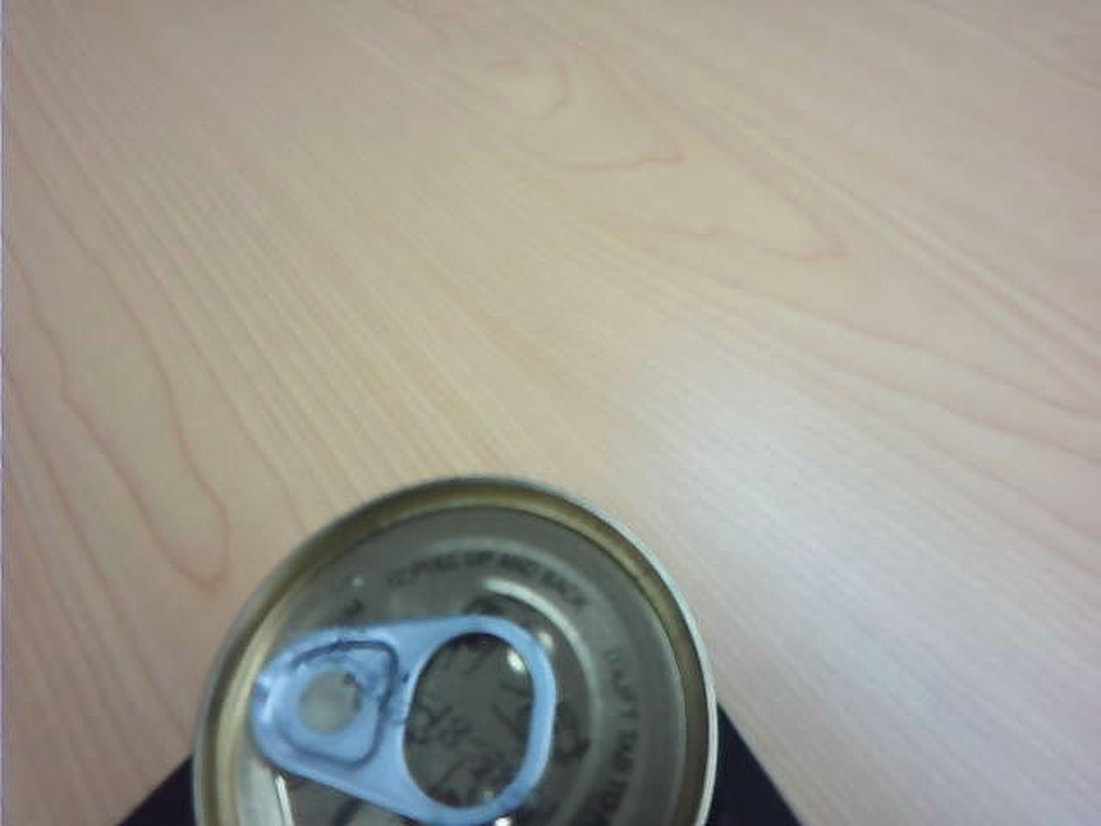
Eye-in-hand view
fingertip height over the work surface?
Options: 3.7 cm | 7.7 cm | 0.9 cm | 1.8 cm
7.7 cm
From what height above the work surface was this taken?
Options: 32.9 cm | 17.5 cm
17.5 cm
